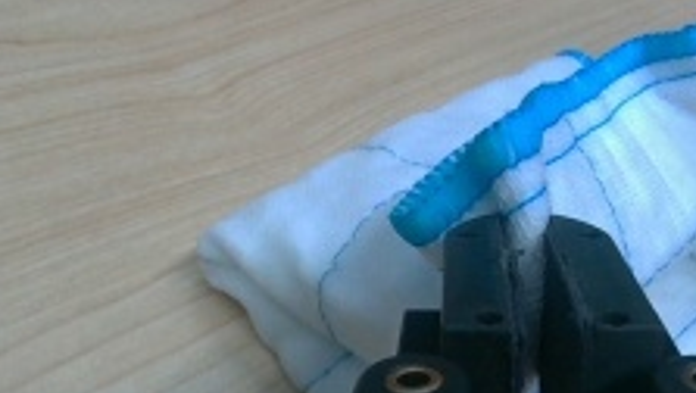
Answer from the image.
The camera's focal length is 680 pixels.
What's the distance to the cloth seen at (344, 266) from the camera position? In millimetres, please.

roughly 130 millimetres

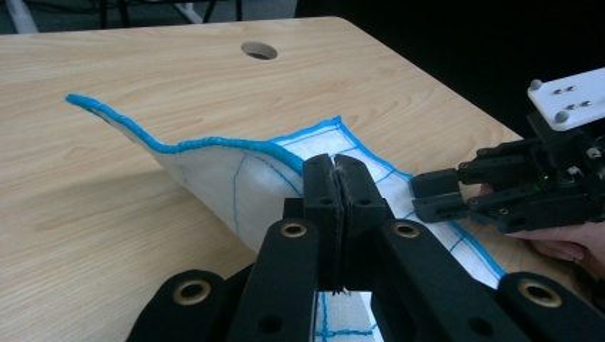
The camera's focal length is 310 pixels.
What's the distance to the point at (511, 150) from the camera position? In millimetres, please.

roughly 260 millimetres

